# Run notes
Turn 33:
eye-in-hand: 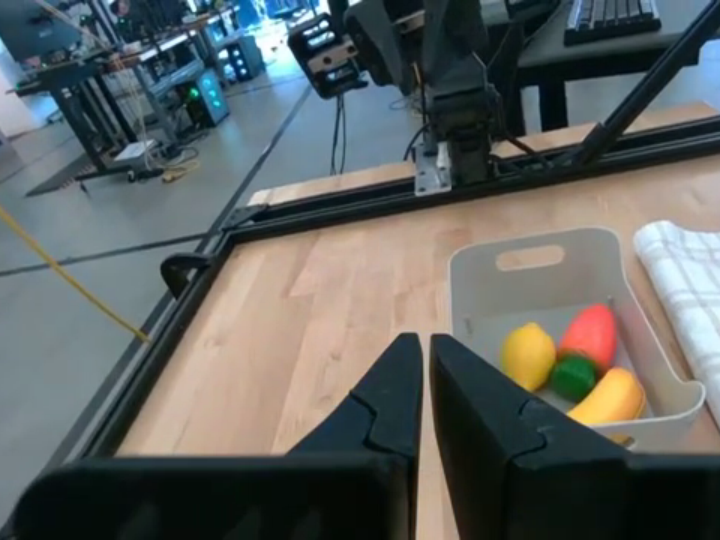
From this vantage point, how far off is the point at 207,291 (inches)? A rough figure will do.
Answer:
25 inches
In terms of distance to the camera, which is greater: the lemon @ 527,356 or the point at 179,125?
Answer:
The point at 179,125
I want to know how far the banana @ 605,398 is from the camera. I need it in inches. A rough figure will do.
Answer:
13 inches
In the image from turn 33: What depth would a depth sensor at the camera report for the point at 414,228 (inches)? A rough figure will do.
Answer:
25 inches
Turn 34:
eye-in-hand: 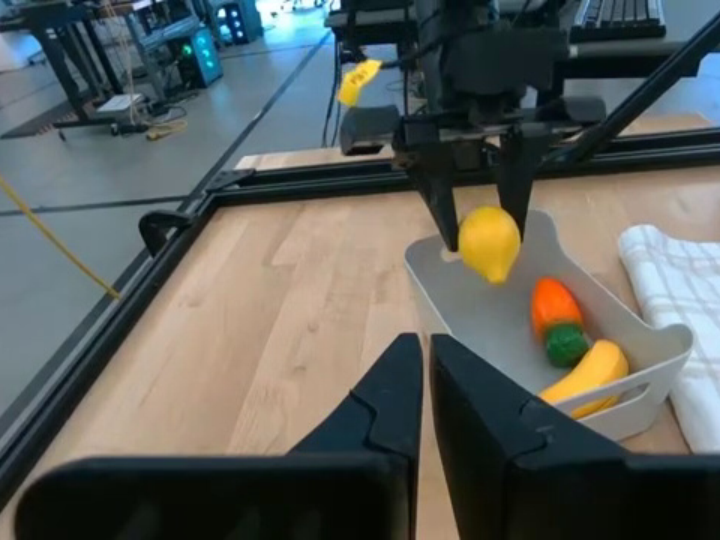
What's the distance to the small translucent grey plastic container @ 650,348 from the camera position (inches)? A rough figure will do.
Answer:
13 inches
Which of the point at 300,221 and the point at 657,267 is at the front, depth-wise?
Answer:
The point at 657,267
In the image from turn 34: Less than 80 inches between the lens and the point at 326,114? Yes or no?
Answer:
No
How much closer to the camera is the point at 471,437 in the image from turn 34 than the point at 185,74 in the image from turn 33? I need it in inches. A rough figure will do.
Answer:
181 inches
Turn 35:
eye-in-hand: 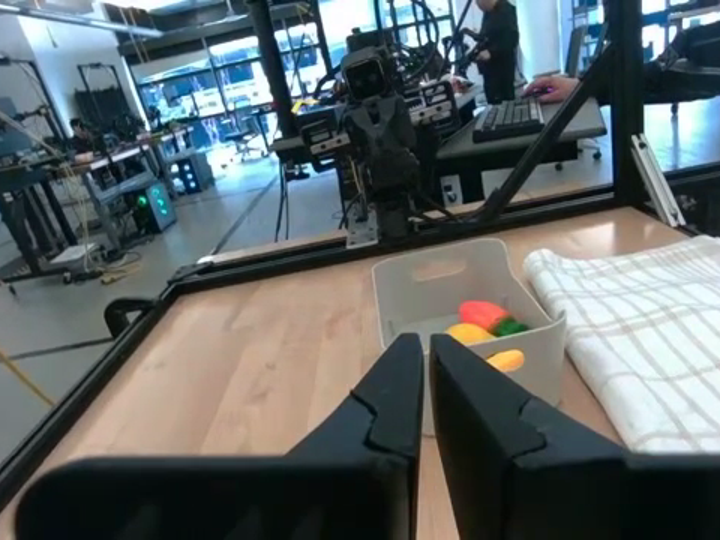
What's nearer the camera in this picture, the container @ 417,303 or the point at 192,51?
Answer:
The container @ 417,303
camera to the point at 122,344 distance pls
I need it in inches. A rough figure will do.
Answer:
25 inches
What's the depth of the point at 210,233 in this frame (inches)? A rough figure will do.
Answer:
175 inches
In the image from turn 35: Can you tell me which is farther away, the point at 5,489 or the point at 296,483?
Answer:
The point at 5,489
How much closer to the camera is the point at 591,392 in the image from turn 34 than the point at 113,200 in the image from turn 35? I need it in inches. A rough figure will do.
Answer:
168 inches
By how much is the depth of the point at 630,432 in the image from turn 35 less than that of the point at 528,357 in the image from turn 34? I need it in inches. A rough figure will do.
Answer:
3 inches
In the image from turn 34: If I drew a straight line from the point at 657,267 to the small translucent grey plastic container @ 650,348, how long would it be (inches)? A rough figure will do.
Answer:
5 inches
